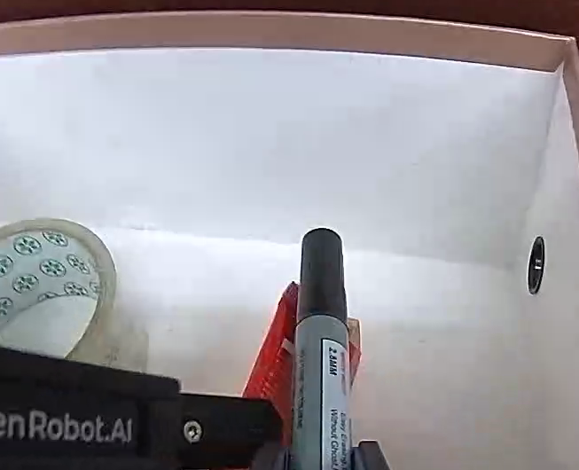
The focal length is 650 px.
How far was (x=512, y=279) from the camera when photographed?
0.275 metres

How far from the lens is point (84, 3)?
23.9 centimetres

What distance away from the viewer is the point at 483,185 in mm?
251

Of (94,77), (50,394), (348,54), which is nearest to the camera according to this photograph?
(50,394)

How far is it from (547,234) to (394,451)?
0.097 meters

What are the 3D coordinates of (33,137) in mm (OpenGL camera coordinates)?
(-116, 46, -282)

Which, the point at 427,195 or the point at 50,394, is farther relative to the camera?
the point at 427,195

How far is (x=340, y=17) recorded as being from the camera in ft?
0.708

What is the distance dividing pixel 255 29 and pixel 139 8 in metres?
0.049

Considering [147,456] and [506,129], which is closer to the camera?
[147,456]

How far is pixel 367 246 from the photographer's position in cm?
29.3

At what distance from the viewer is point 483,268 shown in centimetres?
28.5

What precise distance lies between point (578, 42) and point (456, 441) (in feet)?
0.504

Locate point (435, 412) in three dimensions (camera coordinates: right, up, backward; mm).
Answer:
(56, -68, -244)

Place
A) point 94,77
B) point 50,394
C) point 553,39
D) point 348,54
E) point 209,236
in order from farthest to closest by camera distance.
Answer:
point 209,236
point 94,77
point 348,54
point 553,39
point 50,394

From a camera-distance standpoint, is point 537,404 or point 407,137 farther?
point 407,137

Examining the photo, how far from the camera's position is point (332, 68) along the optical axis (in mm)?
229

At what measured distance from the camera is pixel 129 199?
0.302 m

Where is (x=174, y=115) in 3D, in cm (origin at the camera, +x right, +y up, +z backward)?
(-4.6, 4.8, -26.0)

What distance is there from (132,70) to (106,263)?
0.246 feet

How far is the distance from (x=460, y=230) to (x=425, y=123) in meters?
0.058

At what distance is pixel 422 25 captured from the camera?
211 millimetres

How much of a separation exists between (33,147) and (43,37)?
61mm
